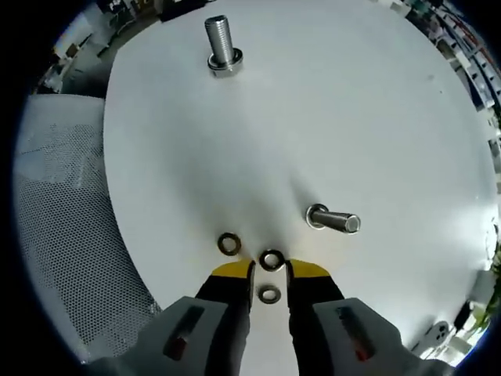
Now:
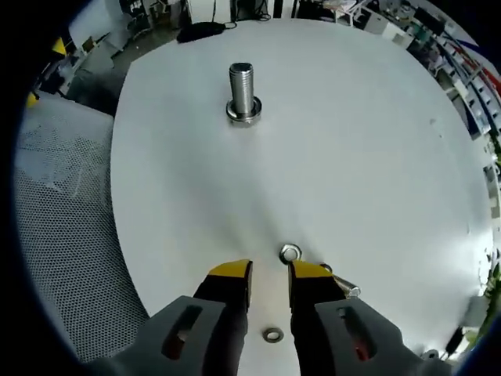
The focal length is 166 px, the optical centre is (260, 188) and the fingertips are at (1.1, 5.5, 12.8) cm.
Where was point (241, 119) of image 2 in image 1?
[222, 68]
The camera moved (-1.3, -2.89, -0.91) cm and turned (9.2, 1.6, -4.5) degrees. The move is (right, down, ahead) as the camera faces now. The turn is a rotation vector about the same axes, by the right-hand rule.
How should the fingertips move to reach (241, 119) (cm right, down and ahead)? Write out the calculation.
In image 1: (222, 68)
Lens distortion: too large to triangulate
Depth: about 15.0 cm
Right of the camera: about -1.9 cm
Down from the camera: about -6.7 cm
From the fingertips = (right, down, depth) - fingertips = (-1.9, -6.7, 15.0) - (1.1, 5.5, 12.8) = (-3.0, -12.2, 2.2) cm
Between the fingers? no
